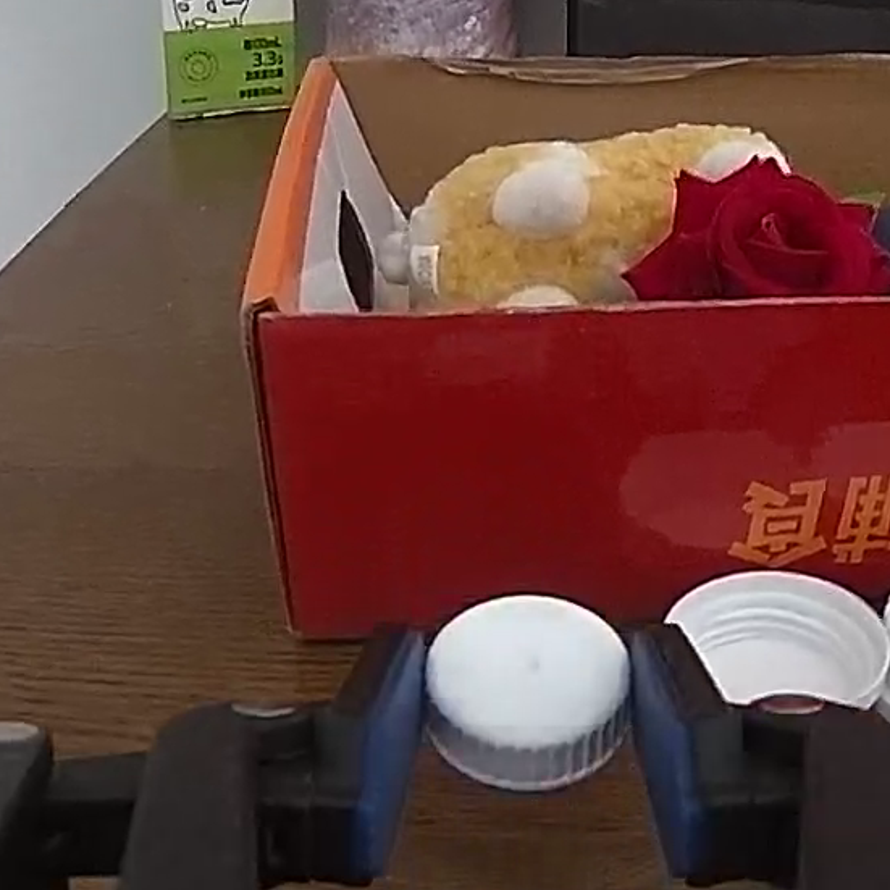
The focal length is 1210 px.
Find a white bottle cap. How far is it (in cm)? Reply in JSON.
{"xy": [527, 679], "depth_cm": 13.9}
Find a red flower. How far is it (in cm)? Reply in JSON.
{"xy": [751, 235], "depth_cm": 25.9}
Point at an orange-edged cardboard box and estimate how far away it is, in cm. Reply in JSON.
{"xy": [625, 453], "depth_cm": 21.6}
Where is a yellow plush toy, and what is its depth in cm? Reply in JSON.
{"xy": [519, 228], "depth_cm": 28.0}
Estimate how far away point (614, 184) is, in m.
0.291
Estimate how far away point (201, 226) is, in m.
0.470
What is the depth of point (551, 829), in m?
0.190
